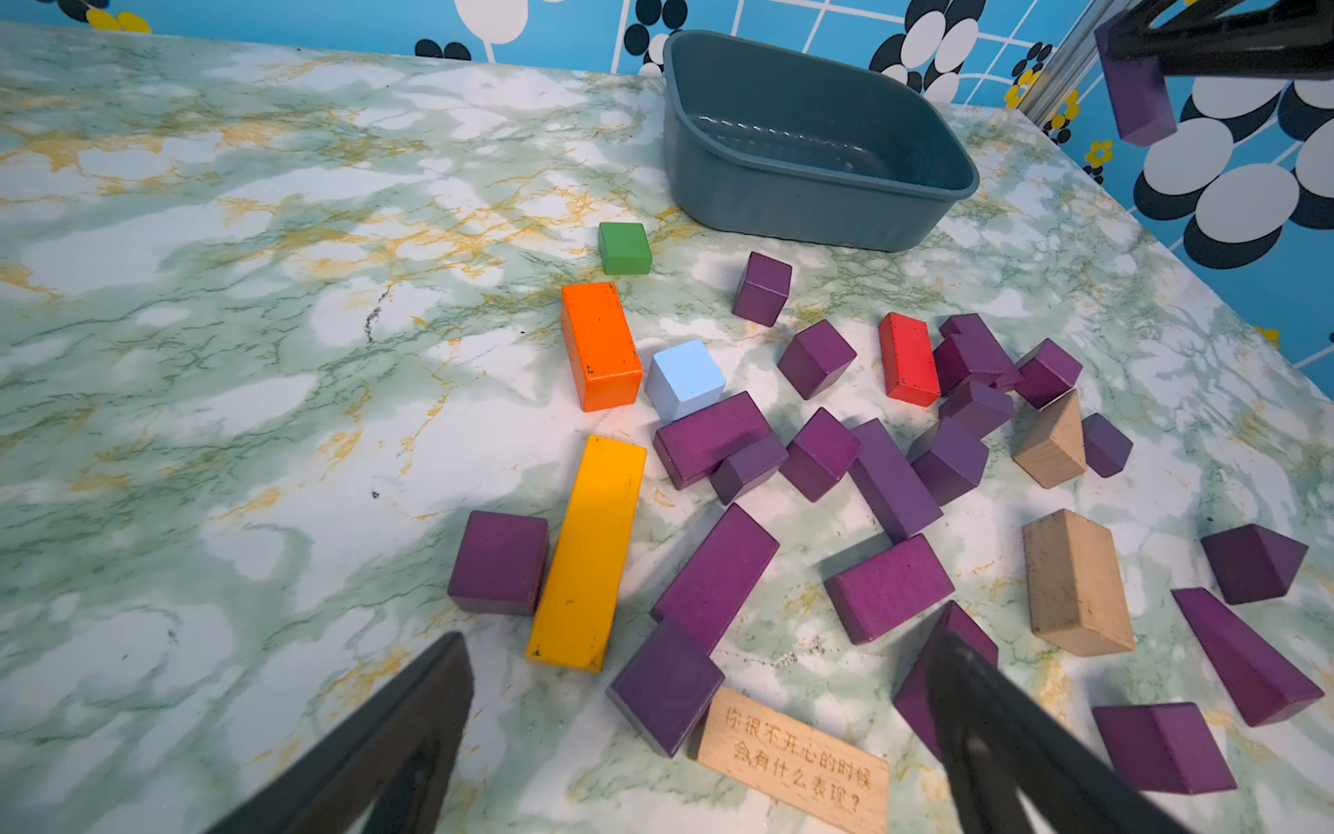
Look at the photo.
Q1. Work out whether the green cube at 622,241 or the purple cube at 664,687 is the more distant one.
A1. green cube

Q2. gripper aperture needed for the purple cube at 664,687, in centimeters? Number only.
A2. 3.1

